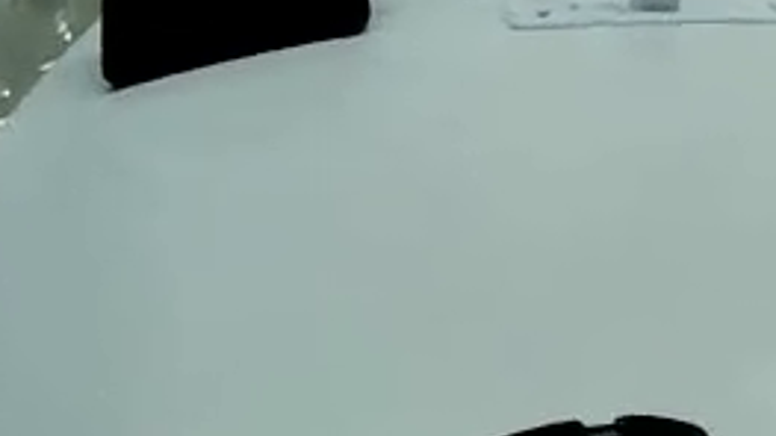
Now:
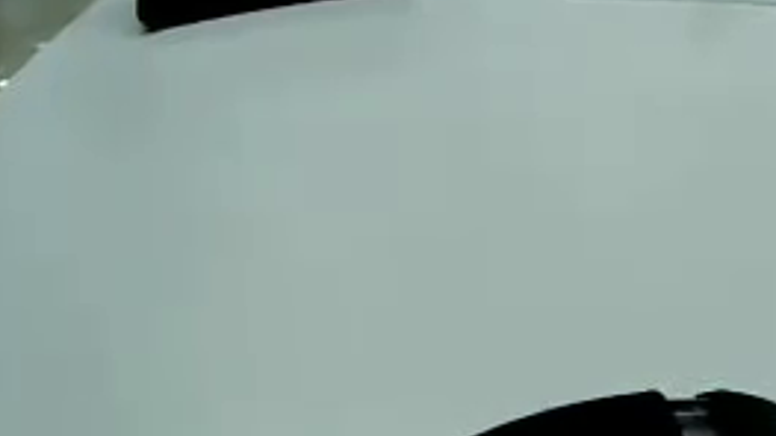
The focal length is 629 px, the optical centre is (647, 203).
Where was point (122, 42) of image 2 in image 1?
[90, 101]
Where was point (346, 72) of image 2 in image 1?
[307, 122]
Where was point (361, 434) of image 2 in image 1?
out of view
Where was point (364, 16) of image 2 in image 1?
[318, 62]
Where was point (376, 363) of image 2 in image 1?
[357, 402]
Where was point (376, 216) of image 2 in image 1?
[346, 263]
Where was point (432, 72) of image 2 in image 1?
[388, 117]
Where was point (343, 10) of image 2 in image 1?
[300, 57]
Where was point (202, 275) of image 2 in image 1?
[190, 330]
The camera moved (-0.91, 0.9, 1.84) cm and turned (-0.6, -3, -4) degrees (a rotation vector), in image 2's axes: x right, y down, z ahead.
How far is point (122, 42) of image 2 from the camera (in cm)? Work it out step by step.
Same point in image 1: (90, 101)
Lens distortion: too large to triangulate
Depth by eye ≈ 32.6 cm
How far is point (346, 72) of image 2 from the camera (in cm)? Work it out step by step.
Same point in image 1: (307, 122)
Lens distortion: too large to triangulate
Depth by eye ≈ 31.7 cm
